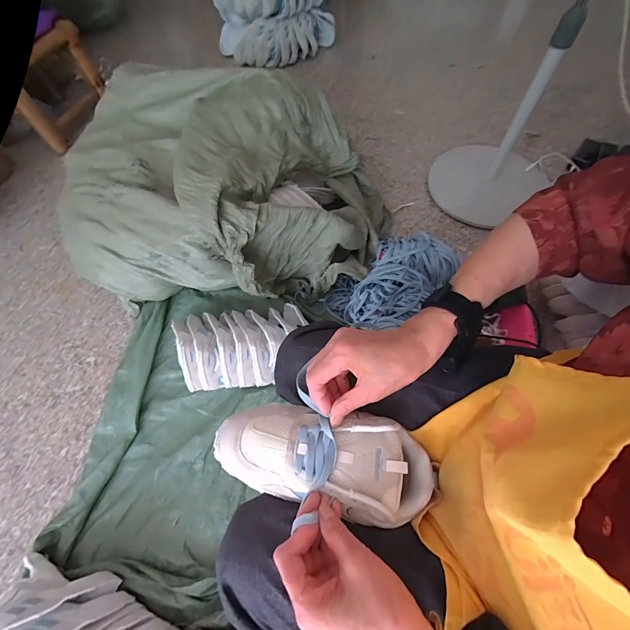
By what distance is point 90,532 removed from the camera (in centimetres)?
68.2

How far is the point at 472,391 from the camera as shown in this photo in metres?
0.361

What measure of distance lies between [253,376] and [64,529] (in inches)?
19.61

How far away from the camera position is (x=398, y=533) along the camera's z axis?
0.343m

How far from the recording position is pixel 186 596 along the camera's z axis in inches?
23.68

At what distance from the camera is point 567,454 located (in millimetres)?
191

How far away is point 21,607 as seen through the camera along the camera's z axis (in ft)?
1.781

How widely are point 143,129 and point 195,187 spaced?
1.201ft

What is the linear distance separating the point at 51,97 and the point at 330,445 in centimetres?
193.3

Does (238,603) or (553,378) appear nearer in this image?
(553,378)

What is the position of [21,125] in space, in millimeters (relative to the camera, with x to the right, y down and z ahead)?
(-1201, -775, 1314)

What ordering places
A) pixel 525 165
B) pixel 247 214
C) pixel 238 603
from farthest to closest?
pixel 525 165 > pixel 247 214 > pixel 238 603

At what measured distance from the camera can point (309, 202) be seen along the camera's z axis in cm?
86.6

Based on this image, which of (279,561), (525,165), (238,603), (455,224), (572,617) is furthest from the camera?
(525,165)

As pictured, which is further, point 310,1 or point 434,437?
point 310,1

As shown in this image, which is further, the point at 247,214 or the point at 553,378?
the point at 247,214

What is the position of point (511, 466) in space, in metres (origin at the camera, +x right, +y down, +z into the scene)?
(0.136, 0.105, 0.222)

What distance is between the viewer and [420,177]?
1.258 meters

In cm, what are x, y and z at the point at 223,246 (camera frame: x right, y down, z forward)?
(-20.0, -14.9, 70.1)

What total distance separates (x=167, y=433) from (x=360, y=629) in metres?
0.674

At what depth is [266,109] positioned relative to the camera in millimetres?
796

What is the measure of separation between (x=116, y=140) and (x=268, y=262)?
0.517m

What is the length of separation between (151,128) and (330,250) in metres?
0.587
